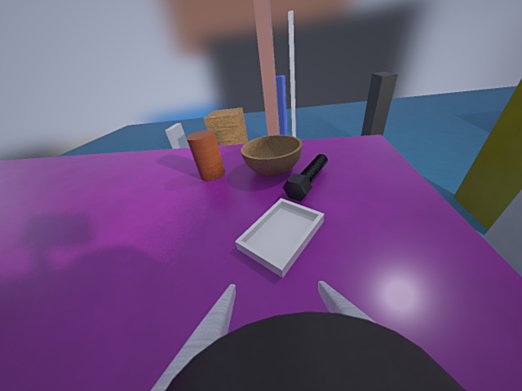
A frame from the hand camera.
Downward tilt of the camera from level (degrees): 36 degrees
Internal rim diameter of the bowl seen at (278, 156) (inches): 4 inches
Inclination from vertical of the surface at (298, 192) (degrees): 1 degree
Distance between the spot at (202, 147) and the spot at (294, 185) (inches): 6 inches
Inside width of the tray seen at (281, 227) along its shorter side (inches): 2 inches
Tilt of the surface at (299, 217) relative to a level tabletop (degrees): 2 degrees
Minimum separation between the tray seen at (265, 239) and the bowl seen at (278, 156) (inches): 2 inches
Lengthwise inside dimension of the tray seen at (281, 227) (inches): 3 inches
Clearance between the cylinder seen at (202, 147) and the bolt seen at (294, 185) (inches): 5 inches
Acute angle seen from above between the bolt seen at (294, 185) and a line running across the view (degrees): 55 degrees
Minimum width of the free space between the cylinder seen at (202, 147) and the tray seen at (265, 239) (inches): 5 inches
